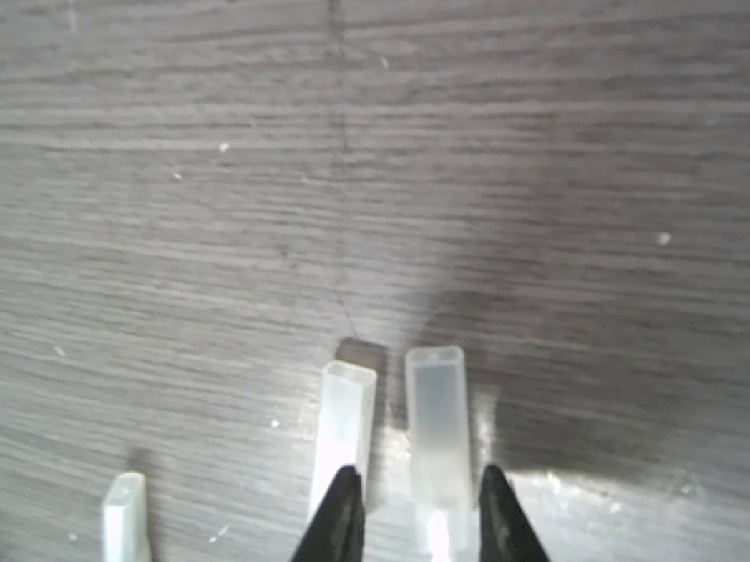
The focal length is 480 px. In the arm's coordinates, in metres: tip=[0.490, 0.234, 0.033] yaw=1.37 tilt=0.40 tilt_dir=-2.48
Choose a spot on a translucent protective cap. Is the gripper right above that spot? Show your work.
Translucent protective cap: at (435, 366)
Where the gripper would land: (442, 462)
Gap right in the picture ≈ -0.002 m
Gap up in the picture ≈ 0.020 m
Picture right, in the arm's axes = (cos(yaw), sin(yaw)) = (cos(1.37), sin(1.37)) = (0.199, 0.980)
Picture up, in the arm's axes = (-sin(yaw), cos(yaw)) = (-0.980, 0.199)
Move = gap right * picture right + gap up * picture up = -0.002 * (0.199, 0.980) + 0.020 * (-0.980, 0.199) = (-0.020, 0.002) m
Goal = tip + move = (0.490, 0.234) + (-0.020, 0.002) = (0.470, 0.236) m
Distance to move = sqrt((-0.020)^2 + 0.002^2) = 0.02010 m
Lined up (within 0.02 m)? 0.02010 >= 0.02, so no
